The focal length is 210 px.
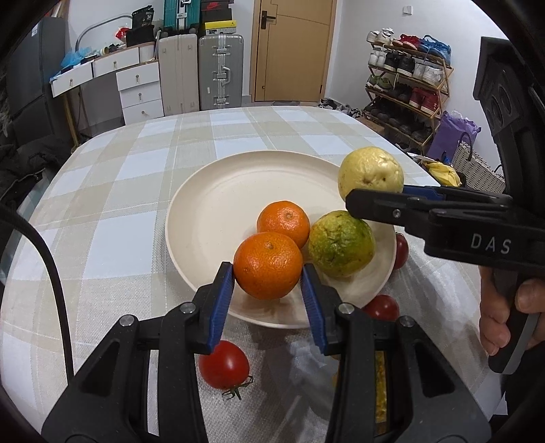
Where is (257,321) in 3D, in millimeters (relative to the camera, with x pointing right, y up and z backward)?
(-7, -76, -133)

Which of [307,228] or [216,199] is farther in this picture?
[216,199]

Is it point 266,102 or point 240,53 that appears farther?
point 266,102

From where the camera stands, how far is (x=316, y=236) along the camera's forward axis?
0.531 feet

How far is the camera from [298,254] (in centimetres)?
13.3

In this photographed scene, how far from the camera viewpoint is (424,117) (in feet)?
4.570

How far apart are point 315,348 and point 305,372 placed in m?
0.023

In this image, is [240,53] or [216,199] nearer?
[216,199]

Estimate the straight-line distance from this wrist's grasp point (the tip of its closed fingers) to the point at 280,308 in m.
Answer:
0.053

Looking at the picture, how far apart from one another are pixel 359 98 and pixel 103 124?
10.721 ft

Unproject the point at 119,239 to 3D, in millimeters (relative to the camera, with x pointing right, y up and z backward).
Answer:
(-181, -31, -208)

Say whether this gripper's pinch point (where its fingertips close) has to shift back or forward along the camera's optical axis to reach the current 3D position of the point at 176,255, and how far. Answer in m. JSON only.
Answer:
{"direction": "forward", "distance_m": 0.039}

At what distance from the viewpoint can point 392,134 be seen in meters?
1.706

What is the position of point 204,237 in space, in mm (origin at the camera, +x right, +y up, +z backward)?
(-66, -25, -213)

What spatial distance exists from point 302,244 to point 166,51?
2.197m

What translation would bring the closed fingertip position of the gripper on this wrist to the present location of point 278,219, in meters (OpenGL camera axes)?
(0.010, 0.029, -0.057)

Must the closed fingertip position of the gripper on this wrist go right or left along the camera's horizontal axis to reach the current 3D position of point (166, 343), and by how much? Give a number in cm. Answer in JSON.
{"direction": "left", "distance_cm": 3.4}

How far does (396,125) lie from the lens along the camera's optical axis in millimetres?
1592

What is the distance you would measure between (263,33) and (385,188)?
2801 mm

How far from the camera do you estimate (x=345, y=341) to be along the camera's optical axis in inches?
2.44

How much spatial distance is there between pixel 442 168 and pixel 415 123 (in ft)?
3.465

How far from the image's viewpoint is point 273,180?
0.287 meters

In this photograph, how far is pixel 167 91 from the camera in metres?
1.682

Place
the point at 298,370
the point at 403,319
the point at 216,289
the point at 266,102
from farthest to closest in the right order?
the point at 266,102 → the point at 298,370 → the point at 216,289 → the point at 403,319

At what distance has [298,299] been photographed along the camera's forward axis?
0.169 metres

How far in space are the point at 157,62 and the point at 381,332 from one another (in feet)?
7.586

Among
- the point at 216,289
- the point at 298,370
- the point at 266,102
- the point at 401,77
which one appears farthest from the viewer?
the point at 266,102
